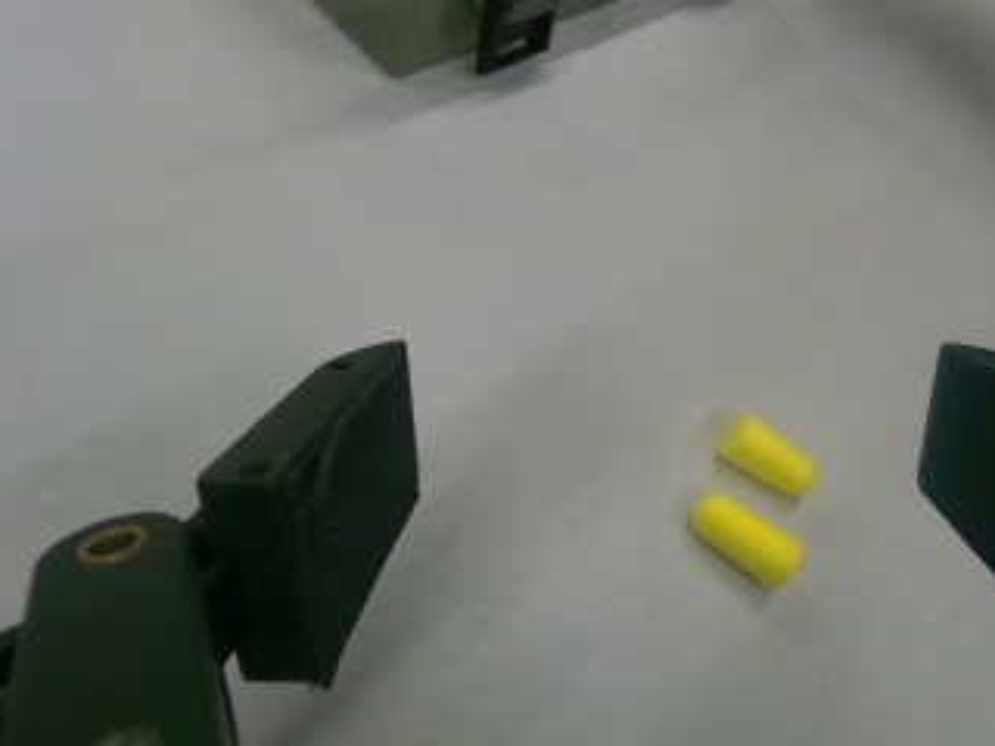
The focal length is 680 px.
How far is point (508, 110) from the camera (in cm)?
20.2
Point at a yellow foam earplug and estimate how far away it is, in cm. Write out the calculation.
Location: (766, 551)
Edge pixels: (698, 507), (794, 571)
Size in the image = sqrt((794 - 698)^2 + (571 - 507)^2) = 115 px
Actual size ≈ 2.5 cm
Depth = focal length * actual size / size in the image = 680 * 2.5 / 115 = 14.8 cm
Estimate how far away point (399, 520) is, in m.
0.094
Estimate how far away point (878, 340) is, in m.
0.215
